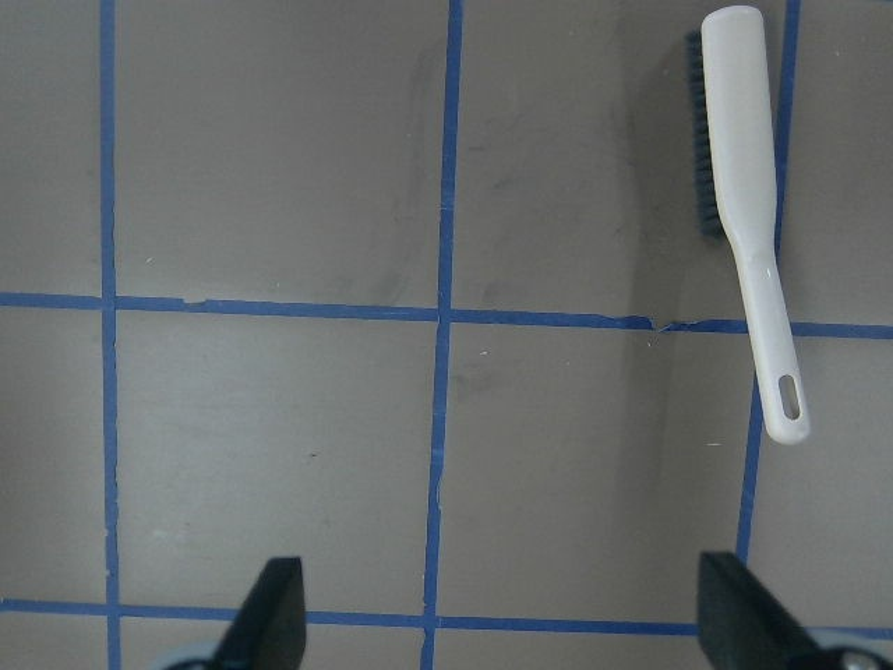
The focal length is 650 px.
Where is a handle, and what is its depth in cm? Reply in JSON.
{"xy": [786, 415], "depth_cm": 40.2}
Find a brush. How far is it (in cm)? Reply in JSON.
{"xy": [727, 55], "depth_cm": 40.5}
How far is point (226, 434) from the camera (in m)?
0.485
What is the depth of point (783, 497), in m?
0.494
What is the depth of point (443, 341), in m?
0.477
